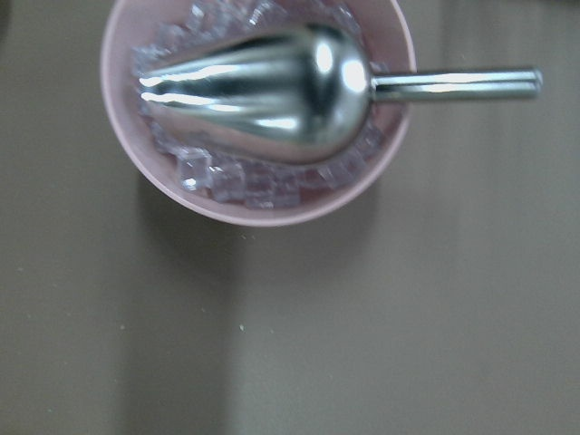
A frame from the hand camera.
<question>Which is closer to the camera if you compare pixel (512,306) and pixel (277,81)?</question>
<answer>Pixel (277,81)</answer>
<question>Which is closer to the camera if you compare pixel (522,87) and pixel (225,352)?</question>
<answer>Pixel (522,87)</answer>
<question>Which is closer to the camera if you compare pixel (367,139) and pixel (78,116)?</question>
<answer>Pixel (367,139)</answer>
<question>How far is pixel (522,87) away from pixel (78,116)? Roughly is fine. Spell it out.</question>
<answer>Thirteen inches</answer>
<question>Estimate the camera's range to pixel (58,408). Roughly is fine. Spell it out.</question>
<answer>Thirteen inches</answer>
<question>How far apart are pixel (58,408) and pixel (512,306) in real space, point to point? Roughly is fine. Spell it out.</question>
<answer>Fifteen inches</answer>
